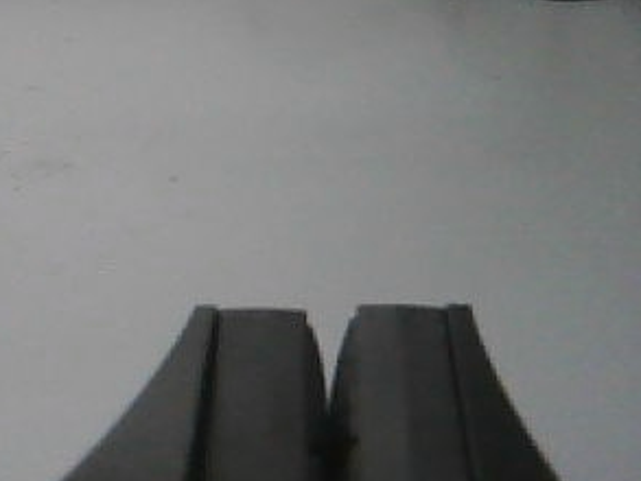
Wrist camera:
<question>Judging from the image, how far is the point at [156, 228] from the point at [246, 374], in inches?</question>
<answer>~81.3 inches</answer>
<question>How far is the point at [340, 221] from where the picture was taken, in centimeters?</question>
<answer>~217.7 centimeters</answer>
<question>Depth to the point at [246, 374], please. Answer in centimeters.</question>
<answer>~11.8 centimeters</answer>
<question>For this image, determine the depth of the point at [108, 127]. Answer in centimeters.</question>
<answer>~263.1 centimeters</answer>
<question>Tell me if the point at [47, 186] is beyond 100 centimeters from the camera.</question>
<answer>yes</answer>
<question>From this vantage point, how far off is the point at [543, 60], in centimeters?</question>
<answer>~309.4 centimeters</answer>
